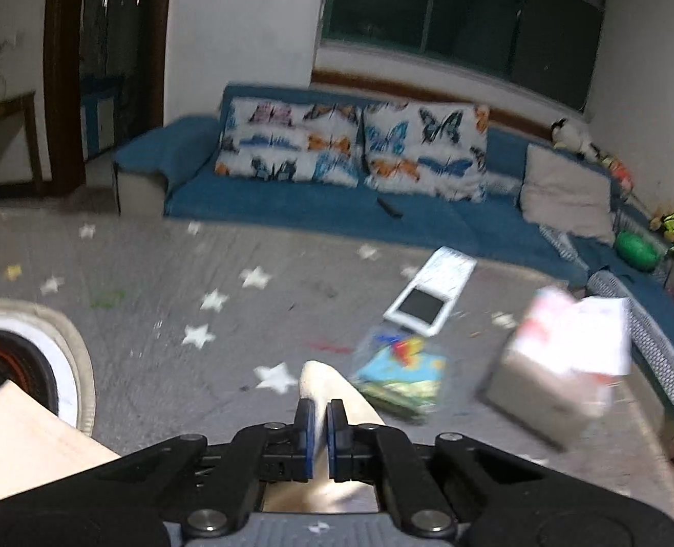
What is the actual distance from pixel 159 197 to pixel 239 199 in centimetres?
28.1

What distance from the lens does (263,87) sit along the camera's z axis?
1.681 metres

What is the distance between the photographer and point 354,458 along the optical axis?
0.291 feet

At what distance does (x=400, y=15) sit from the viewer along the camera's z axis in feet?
6.968

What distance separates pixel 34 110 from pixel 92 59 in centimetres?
141.8

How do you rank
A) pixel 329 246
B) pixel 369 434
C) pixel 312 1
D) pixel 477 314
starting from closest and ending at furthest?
1. pixel 369 434
2. pixel 477 314
3. pixel 329 246
4. pixel 312 1

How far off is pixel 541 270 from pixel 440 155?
2.328 ft

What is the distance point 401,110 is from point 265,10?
85.9cm

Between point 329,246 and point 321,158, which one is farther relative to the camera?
point 321,158

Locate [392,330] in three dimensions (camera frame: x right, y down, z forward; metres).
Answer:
(0.043, 0.044, 0.291)

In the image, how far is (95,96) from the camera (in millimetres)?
2395

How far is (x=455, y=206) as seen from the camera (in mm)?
1626

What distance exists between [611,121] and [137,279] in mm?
2992

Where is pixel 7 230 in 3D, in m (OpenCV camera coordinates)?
(-0.448, -0.077, 0.375)

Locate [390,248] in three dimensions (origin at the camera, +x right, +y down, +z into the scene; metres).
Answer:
(0.061, -0.029, 0.440)

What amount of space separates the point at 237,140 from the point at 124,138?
2.240 m

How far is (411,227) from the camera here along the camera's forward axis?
1.326m

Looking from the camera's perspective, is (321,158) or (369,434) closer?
(369,434)

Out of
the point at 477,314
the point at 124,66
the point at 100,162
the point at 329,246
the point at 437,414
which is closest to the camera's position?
the point at 437,414

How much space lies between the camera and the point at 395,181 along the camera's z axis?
5.382 ft

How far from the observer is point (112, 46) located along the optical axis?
2.778 metres

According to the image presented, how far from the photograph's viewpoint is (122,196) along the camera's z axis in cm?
116.1

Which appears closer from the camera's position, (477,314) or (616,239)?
(477,314)
